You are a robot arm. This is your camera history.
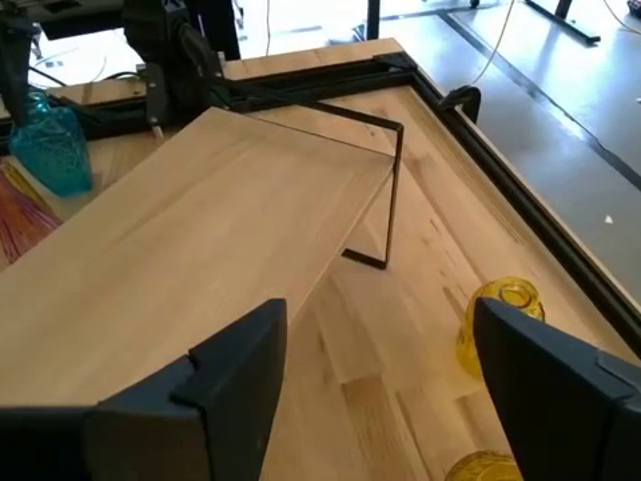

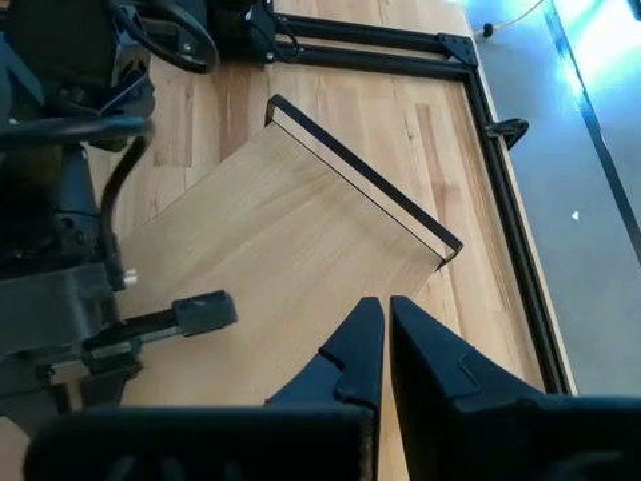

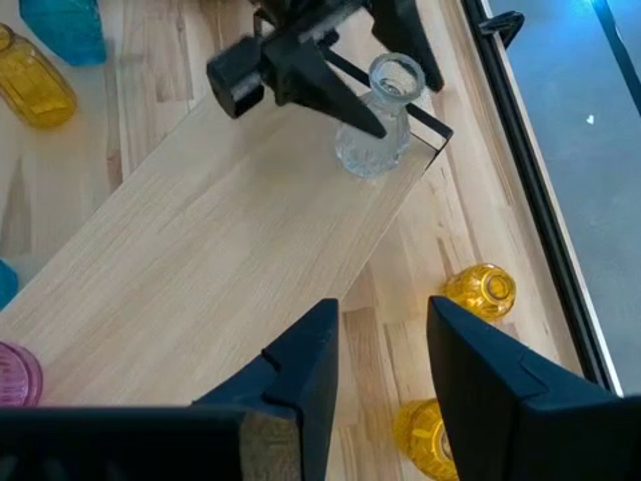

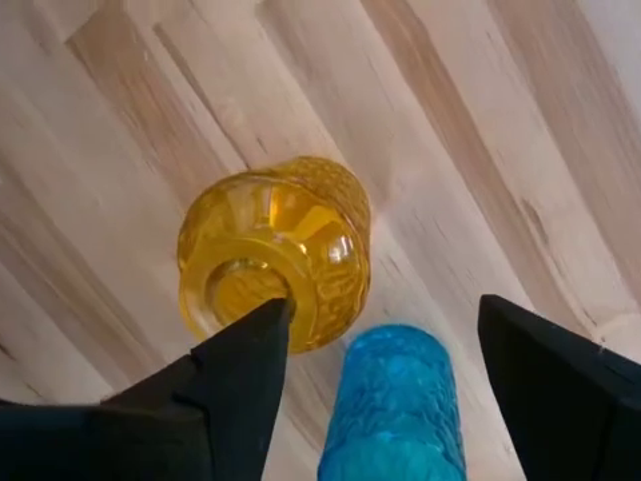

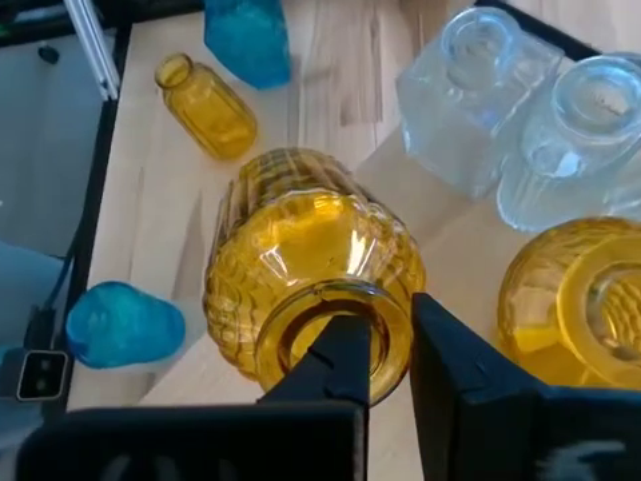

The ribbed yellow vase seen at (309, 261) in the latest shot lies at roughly 104 mm from the camera.
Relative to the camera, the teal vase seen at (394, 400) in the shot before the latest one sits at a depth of 187 mm.
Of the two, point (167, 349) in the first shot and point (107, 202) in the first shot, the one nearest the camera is point (167, 349) in the first shot.
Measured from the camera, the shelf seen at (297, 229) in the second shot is 359 mm away.
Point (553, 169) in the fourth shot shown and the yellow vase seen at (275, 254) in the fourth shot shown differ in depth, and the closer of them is the yellow vase seen at (275, 254) in the fourth shot shown.
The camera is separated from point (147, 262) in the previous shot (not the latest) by 261 mm.
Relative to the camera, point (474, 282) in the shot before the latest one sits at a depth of 224 mm.
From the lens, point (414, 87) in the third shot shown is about 280 mm away.
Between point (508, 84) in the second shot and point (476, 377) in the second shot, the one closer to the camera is point (476, 377) in the second shot.
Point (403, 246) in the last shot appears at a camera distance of 112 mm.
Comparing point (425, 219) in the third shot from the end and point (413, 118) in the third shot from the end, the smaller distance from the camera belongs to point (413, 118) in the third shot from the end.
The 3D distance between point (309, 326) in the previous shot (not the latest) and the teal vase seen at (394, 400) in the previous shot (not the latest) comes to 73 mm.
